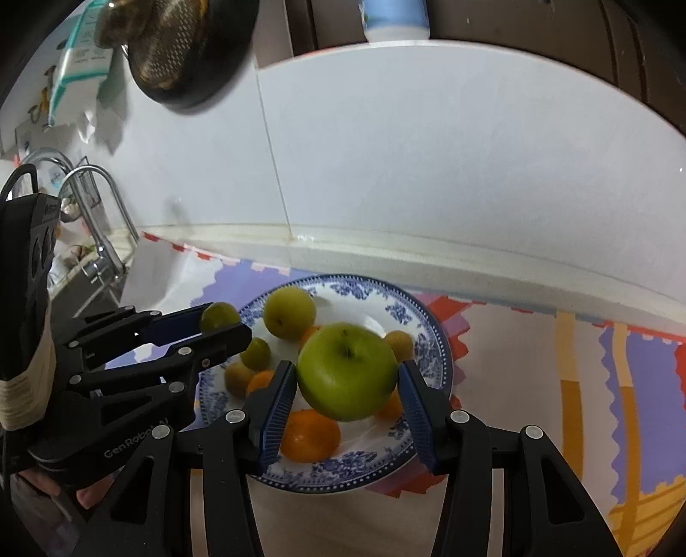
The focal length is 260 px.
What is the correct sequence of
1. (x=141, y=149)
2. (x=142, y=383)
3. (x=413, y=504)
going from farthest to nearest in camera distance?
(x=141, y=149), (x=413, y=504), (x=142, y=383)

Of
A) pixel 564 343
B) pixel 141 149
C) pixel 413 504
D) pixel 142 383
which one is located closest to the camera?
pixel 142 383

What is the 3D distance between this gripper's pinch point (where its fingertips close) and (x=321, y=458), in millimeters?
72

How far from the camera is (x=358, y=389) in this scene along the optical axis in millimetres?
99

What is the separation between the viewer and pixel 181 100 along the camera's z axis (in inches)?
7.80

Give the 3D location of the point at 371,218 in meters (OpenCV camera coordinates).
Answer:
(0.024, -0.076, 0.257)

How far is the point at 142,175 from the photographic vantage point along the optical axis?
33.7 centimetres

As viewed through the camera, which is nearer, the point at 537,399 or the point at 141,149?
the point at 537,399

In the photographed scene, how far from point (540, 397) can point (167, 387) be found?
0.254m

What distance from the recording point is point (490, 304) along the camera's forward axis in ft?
0.783

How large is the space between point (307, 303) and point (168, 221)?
36.6 cm

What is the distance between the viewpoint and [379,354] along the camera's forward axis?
105 millimetres

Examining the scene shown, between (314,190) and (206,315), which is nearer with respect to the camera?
(206,315)

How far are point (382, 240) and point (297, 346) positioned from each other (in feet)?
0.446

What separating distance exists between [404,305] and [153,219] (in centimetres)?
49.7

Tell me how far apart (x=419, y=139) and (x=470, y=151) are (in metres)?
0.043

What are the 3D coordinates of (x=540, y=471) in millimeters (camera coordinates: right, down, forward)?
(51, 47, 43)

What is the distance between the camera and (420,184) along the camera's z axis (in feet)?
0.698

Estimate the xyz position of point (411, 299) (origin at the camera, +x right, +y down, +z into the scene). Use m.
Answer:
(0.063, 0.004, 0.252)

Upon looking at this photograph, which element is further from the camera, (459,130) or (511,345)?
(511,345)

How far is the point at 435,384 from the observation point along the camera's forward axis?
0.602 ft

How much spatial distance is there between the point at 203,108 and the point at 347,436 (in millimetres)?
368

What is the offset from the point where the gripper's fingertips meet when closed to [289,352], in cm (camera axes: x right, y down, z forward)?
(-5.4, 1.7, 10.5)

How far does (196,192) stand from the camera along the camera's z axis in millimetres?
318

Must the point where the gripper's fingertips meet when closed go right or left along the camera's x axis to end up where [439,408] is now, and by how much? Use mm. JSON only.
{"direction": "right", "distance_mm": 29}

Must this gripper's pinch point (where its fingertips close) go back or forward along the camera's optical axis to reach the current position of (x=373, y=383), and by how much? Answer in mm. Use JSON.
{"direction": "back", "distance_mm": 29}

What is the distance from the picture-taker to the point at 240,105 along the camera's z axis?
20.9 centimetres
